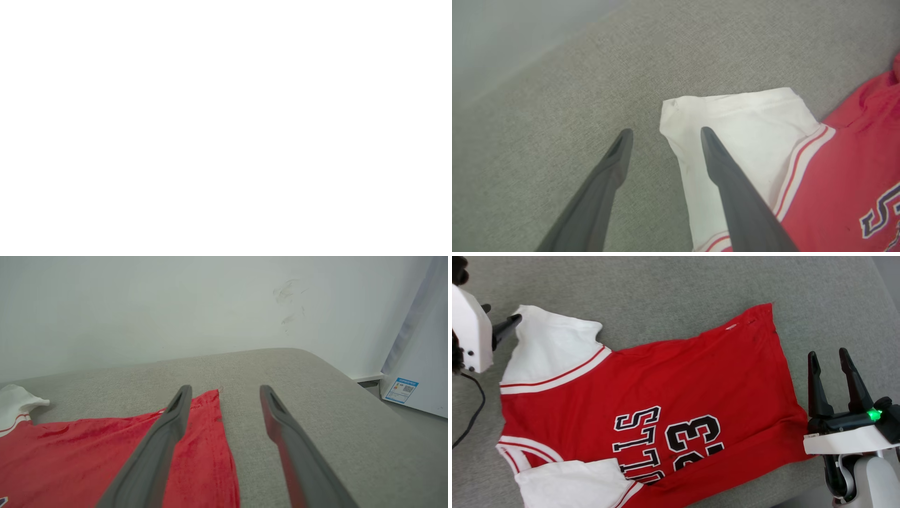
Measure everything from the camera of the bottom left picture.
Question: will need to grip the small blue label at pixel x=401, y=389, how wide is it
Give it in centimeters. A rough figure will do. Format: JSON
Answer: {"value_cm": 8}

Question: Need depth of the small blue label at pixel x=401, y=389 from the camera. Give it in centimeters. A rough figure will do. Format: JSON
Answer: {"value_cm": 67}

